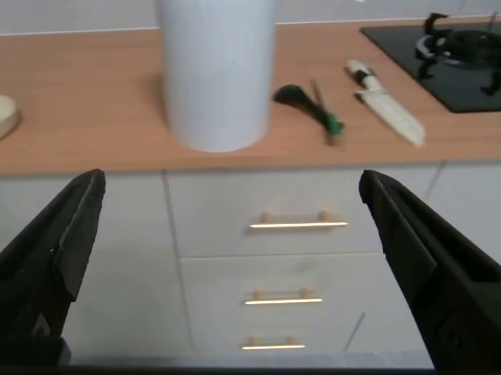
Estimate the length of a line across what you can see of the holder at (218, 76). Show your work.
True span ≈ 13.1 cm
Edges: (163, 76), (271, 76)
Apparent span = 271 - 163 = 108 px
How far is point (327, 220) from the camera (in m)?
0.53
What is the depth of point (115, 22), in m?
0.86
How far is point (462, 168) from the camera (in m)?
0.46
